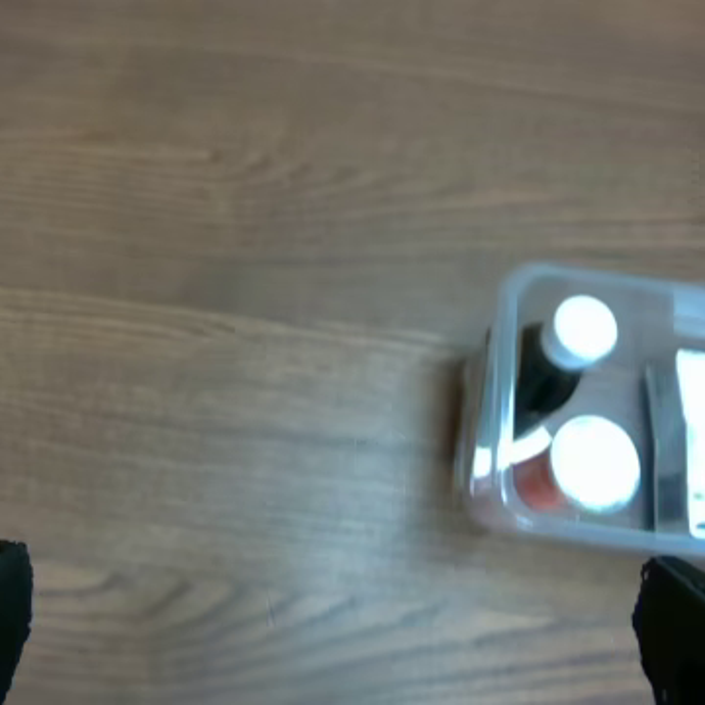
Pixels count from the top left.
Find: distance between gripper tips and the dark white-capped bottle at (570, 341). The fingertips are 22.5 centimetres from the dark white-capped bottle at (570, 341).
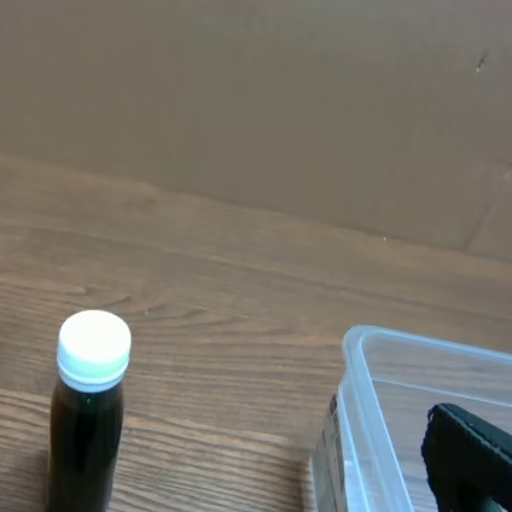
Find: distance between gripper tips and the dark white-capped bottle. The fingertips are 9.4 centimetres from the dark white-capped bottle.
